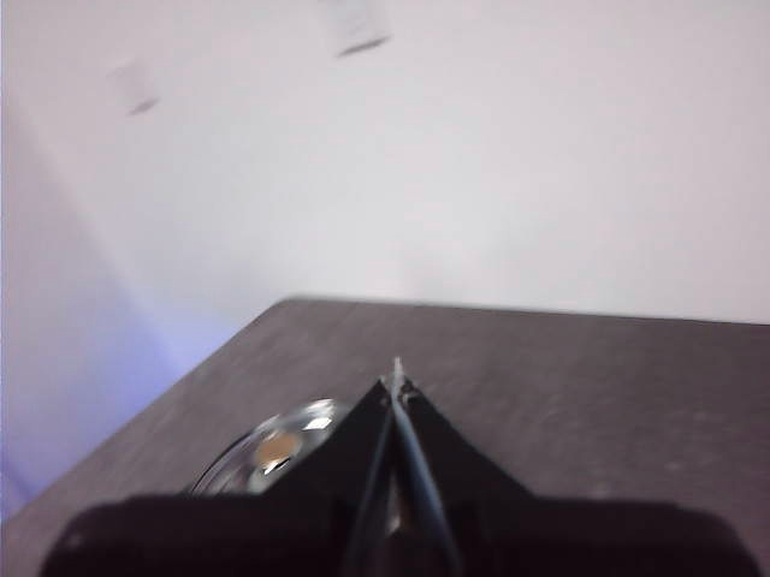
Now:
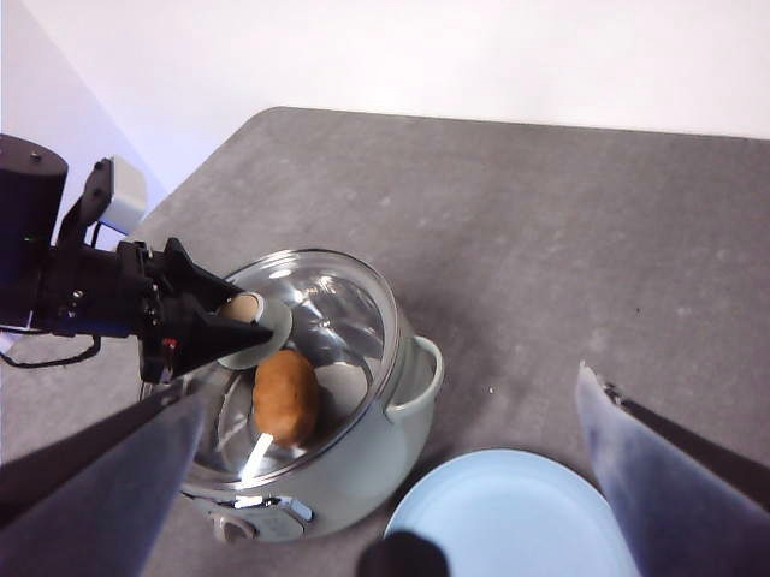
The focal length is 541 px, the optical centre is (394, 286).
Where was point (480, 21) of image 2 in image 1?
[475, 229]
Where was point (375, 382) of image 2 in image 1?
hidden
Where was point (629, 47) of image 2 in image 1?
[597, 250]
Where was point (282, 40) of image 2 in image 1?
[309, 242]
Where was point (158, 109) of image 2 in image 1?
[187, 298]
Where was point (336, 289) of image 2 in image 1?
hidden
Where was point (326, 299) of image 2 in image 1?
hidden
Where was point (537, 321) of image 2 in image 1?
[541, 477]
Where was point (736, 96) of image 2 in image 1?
[690, 288]
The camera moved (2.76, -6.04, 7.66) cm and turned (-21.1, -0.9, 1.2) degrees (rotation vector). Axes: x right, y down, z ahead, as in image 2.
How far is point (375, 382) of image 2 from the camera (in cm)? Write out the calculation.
Match in image 1: hidden, so can't triangulate
Depth: about 42.3 cm
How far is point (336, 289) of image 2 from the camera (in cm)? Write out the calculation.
Match in image 1: hidden, so can't triangulate
Depth: about 53.0 cm
